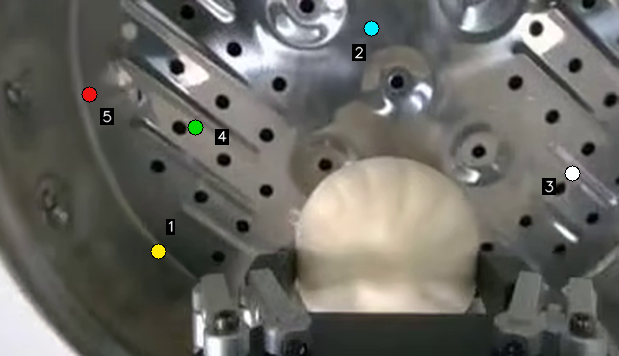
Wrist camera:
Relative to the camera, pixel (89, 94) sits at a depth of 239 mm.
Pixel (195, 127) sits 253 mm from the camera.
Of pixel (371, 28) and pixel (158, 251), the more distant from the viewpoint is pixel (158, 251).
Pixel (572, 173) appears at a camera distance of 243 mm.
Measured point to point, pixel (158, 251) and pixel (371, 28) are 146 mm apart.
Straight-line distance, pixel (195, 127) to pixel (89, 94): 46 mm.
